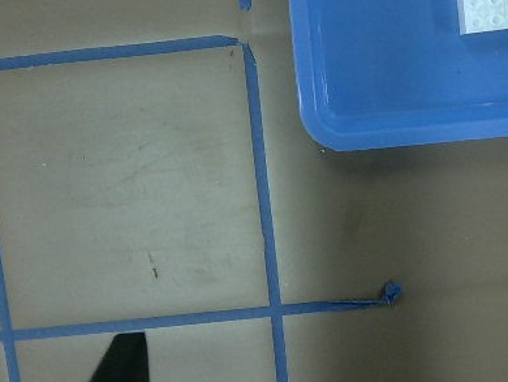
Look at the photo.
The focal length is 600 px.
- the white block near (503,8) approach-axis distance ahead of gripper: 34.1cm
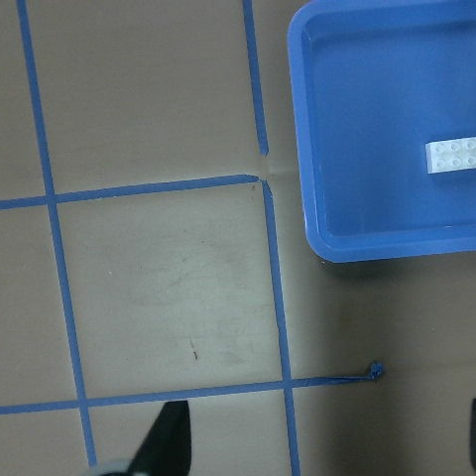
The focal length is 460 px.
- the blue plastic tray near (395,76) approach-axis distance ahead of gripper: 35.9cm
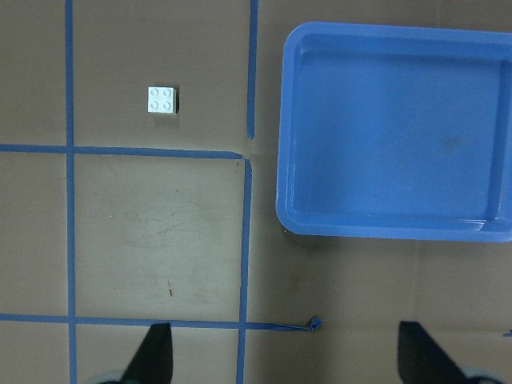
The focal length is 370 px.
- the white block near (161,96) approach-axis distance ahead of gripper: 33.3cm
